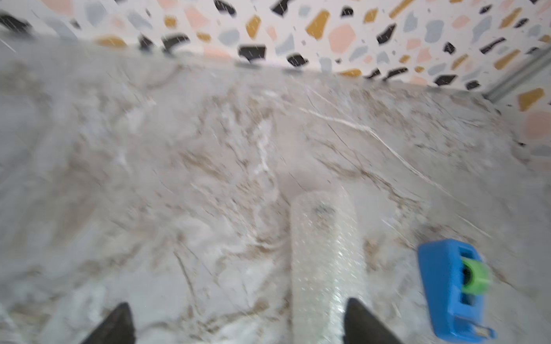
more remote of point <154, 110> and point <215, 264> = point <154, 110>
point <316, 61> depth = 56 cm
nearer of point <413, 17> and point <282, 15> = point <282, 15>
point <319, 67> depth value = 57 cm
camera range to point <381, 46> = 57 cm
